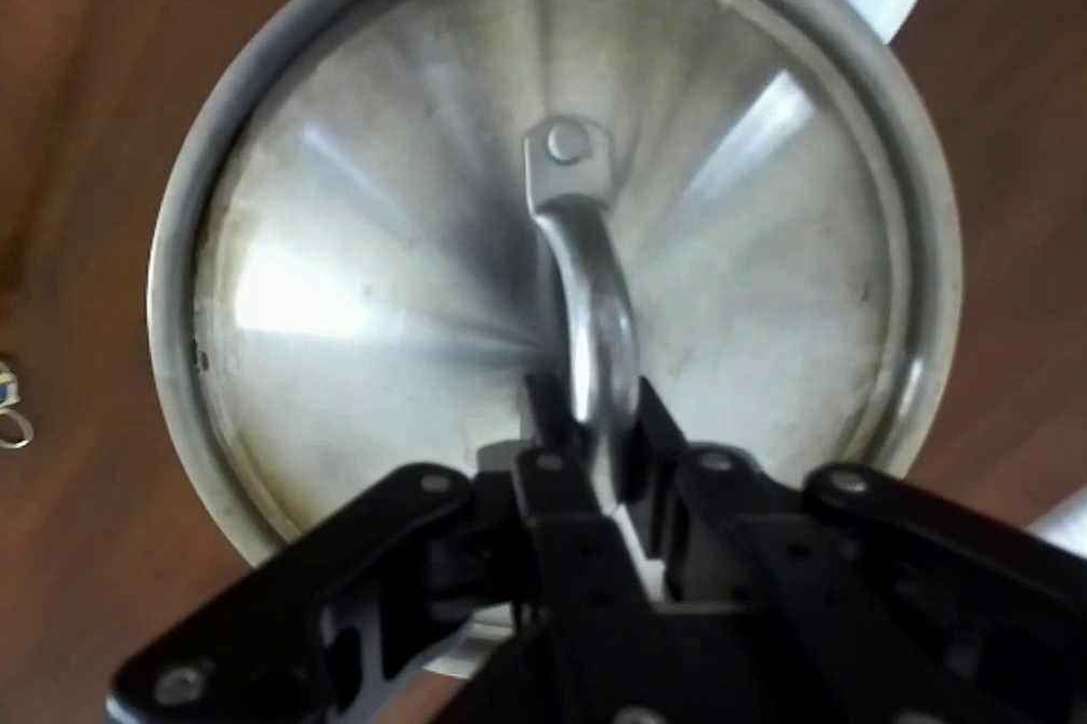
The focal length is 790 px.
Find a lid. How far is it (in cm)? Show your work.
Location: (356, 325)
Endpoints: (151, 279), (944, 168)
Span in the image = sqrt((944 - 151)^2 + (279 - 168)^2) = 801 px
Real span ≈ 19.4 cm
Distance = focal length * real span / span in the image = 790 * 19.4 / 801 = 19.1 cm
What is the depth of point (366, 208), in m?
0.19
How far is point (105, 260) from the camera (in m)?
0.32
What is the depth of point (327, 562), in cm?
10.2
